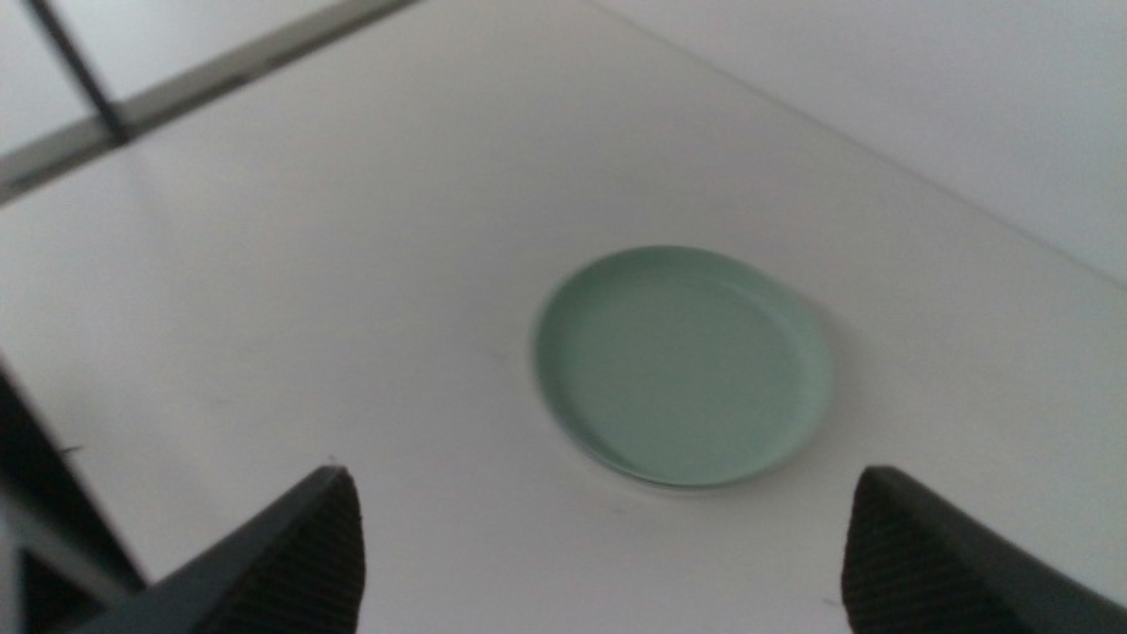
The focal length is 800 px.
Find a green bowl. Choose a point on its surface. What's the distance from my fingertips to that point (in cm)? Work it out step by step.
Where the fingertips would meet: pixel (608, 527), depth ≈ 11.9 cm
Green bowl: pixel (685, 367), depth ≈ 51.4 cm
Ahead = object depth − fingertip depth = 51.4 − 11.9 = 39.5 cm
Right of the fingertips ≈ 7.2 cm
Down from the fingertips ≈ 0.2 cm
Total distance = √(ahead² + right² + down²) = √(39.5² + 7.2² + 0.2²) = 40.2 cm
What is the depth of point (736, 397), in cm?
49.9
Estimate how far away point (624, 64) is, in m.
0.720
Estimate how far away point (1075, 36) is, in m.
0.485
